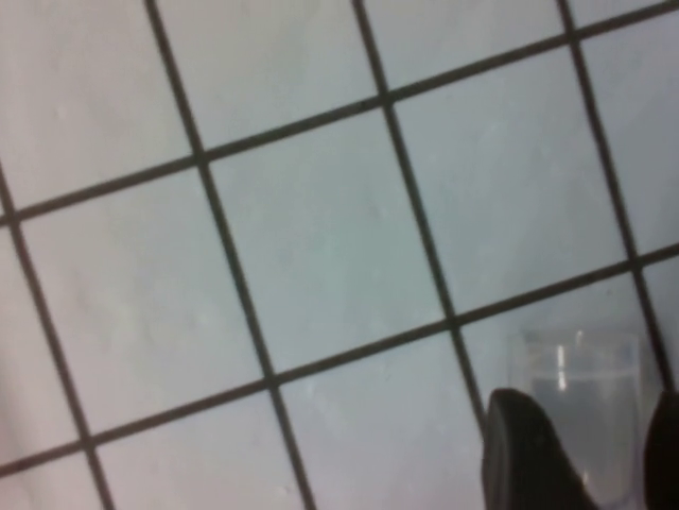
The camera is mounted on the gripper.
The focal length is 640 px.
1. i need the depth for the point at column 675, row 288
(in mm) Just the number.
190
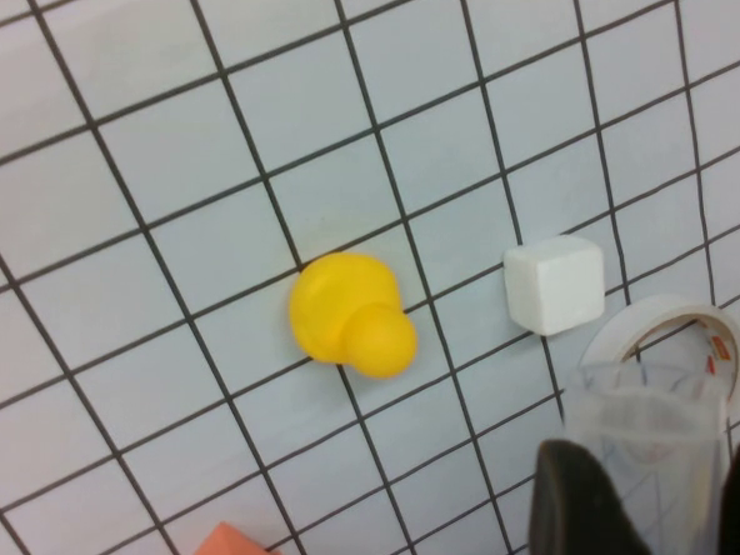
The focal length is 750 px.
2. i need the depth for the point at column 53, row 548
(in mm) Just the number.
369
